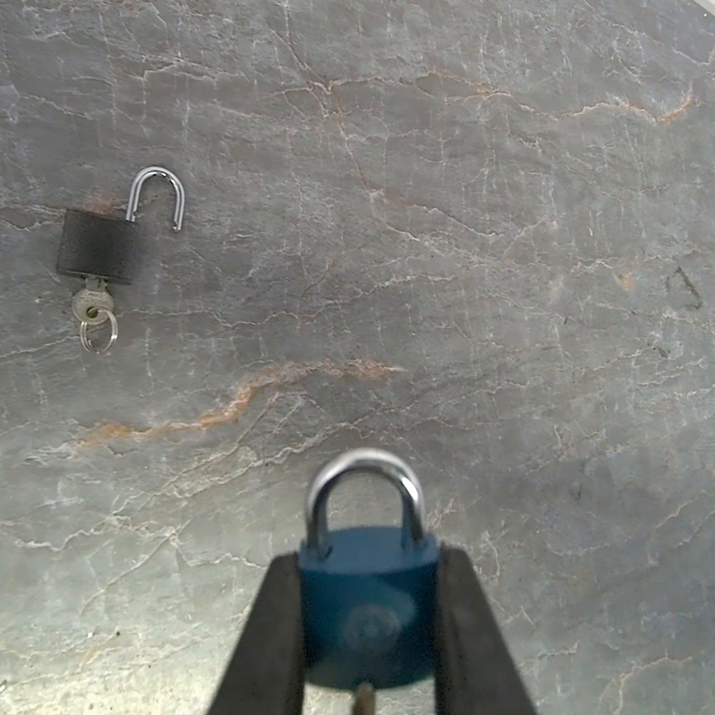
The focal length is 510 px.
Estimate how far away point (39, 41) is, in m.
0.252
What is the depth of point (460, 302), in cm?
33.9
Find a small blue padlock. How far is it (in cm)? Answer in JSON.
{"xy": [370, 569], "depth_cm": 8.5}
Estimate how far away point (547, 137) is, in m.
0.397
